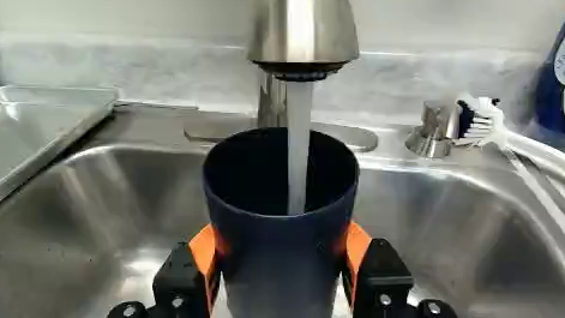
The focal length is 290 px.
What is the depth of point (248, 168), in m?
0.173
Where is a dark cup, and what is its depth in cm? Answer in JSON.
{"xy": [282, 261], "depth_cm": 12.1}
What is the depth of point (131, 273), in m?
0.441
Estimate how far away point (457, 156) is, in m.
0.352
